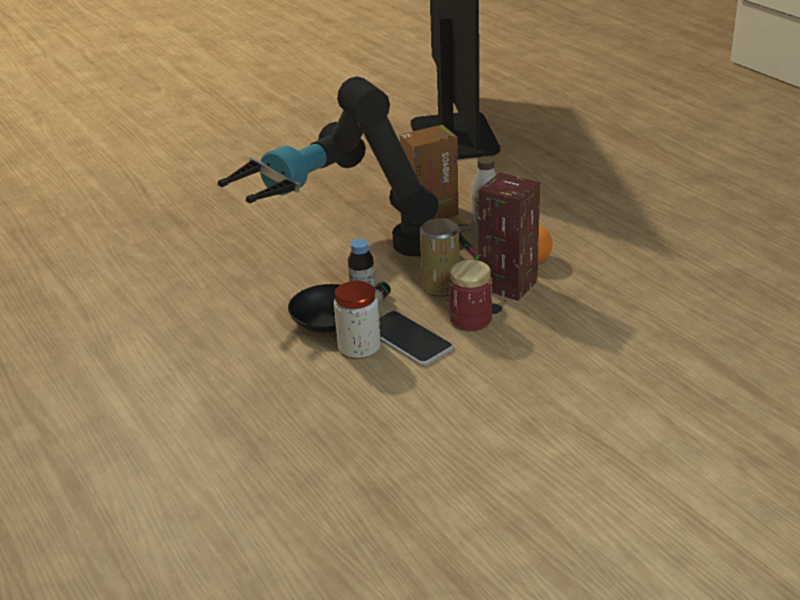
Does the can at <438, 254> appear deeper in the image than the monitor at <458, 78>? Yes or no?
No.
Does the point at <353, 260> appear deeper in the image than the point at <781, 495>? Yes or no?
Yes.
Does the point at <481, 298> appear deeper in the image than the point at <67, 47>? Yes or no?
No.
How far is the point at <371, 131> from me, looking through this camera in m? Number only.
1.8
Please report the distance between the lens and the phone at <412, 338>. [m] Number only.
1.8
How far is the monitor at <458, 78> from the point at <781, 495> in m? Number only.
1.1
